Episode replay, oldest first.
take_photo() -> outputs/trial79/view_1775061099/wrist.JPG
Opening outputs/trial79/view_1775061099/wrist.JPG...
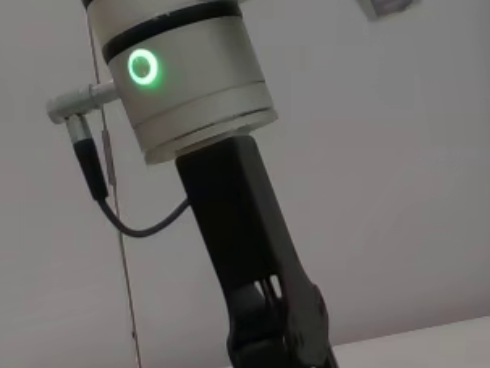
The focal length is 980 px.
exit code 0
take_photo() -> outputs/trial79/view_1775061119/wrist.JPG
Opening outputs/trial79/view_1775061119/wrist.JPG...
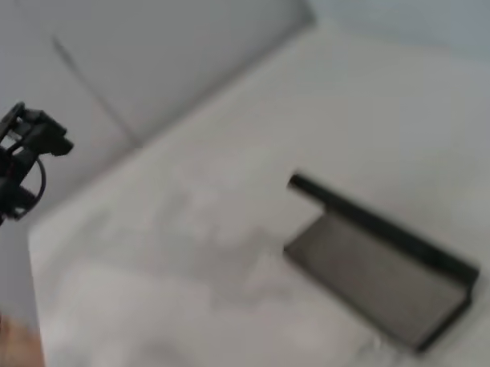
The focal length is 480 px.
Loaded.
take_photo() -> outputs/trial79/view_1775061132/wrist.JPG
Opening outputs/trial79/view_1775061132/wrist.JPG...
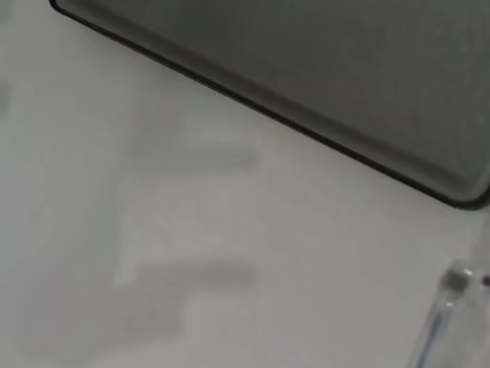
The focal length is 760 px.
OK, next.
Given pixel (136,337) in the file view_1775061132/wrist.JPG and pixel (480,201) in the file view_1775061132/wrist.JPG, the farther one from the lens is pixel (136,337) in the file view_1775061132/wrist.JPG.
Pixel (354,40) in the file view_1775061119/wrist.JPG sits 71.2 centimetres from the camera.
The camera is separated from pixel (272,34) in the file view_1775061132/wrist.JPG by 22.3 centimetres.
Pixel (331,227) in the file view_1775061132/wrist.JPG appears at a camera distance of 21.0 centimetres.
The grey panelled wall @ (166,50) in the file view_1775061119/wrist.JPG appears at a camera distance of 71.6 centimetres.
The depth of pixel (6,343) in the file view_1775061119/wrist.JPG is 174.5 centimetres.
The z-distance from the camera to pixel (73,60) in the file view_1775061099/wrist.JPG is 71.2 centimetres.
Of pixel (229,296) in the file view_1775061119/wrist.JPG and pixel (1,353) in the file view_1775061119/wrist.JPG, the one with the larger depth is pixel (1,353) in the file view_1775061119/wrist.JPG.
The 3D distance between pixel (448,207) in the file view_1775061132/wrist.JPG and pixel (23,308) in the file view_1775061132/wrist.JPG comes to 14.0 centimetres.
